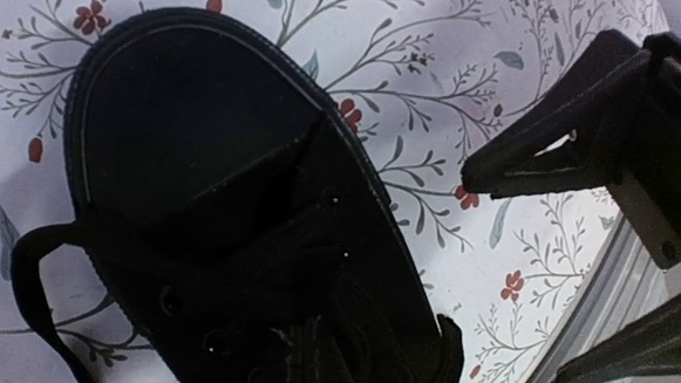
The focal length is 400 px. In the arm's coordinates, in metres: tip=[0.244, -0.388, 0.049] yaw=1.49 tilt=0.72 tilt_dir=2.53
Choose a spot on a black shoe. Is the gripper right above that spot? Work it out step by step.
Black shoe: pixel (237, 227)
Going straight down, the gripper lands at: (253, 297)
Error right in the image ~ -0.016 m
Error up in the image ~ 0.029 m
Image right, in the arm's axes = (cos(yaw), sin(yaw)) = (cos(1.49), sin(1.49)) = (0.081, 0.997)
Image up, in the arm's axes = (-sin(yaw), cos(yaw)) = (-0.997, 0.081)
Move = error right * image right + error up * image up = -0.016 * (0.081, 0.997) + 0.029 * (-0.997, 0.081) = (-0.030, -0.014) m
Target = tip + move = (0.244, -0.388) + (-0.030, -0.014) = (0.214, -0.402) m
Length of the move = sqrt((-0.030)**2 + (-0.014)**2) = 0.033 m
Lined up (within 0.02 m)? 0.033 >= 0.02, so no
